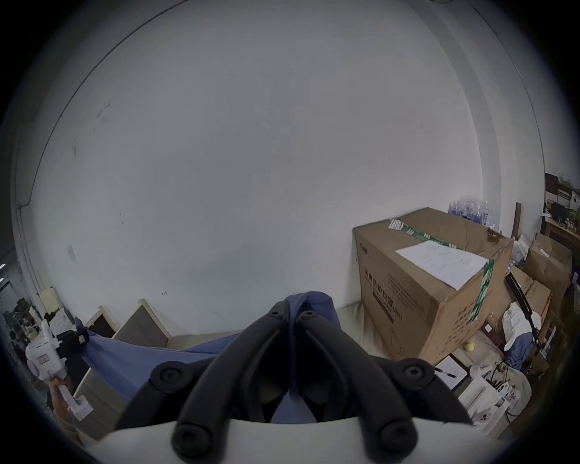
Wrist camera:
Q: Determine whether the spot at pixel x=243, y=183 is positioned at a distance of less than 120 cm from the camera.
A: yes
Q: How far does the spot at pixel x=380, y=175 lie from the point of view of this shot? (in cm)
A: Maybe 80.3 cm.
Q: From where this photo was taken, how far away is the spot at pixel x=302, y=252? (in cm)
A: Somewhere near 90.9 cm.
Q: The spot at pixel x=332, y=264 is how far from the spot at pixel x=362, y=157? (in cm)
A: 60.3 cm
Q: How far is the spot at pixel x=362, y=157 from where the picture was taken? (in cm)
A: Looks like 77.2 cm.
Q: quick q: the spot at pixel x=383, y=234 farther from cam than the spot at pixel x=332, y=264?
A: no
